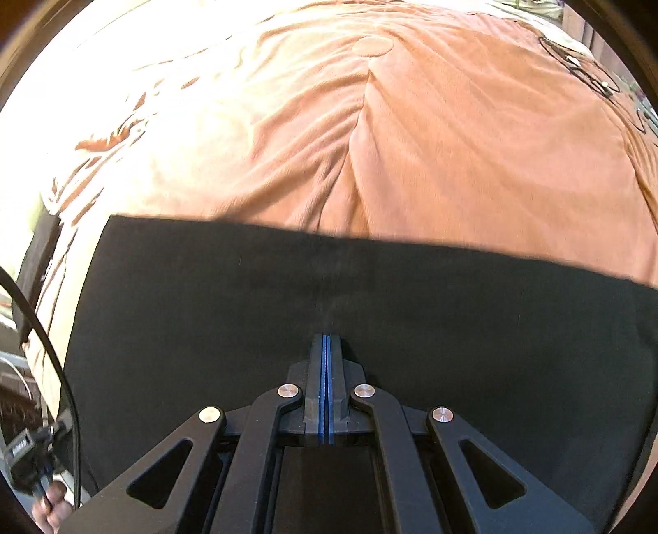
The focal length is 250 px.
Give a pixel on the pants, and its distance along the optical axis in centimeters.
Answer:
(206, 308), 14.3 centimeters

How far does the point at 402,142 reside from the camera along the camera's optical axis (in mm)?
157

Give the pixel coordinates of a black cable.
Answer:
(62,370)

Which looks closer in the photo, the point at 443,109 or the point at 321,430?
the point at 321,430

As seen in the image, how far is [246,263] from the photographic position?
14.8 cm

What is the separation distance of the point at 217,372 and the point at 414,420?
109 mm

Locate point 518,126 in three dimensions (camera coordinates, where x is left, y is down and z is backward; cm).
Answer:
(-15.9, -12.5, -13.9)

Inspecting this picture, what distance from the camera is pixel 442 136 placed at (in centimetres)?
15.2

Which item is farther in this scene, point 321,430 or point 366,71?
point 366,71

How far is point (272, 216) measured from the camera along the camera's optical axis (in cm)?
15.8

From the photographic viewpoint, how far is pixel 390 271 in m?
0.13

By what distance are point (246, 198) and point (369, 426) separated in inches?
6.12

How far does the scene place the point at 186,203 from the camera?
7.22 inches

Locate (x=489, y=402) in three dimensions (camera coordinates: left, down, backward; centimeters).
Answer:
(-8.4, 6.4, -10.1)

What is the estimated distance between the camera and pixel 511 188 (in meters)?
0.13

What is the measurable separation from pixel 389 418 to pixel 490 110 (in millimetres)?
235

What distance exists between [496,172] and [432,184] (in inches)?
2.01

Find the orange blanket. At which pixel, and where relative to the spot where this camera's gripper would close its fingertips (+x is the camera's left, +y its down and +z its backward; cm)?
(473, 156), offset (-10.0, -12.0, -1.2)

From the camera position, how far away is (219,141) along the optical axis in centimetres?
20.3
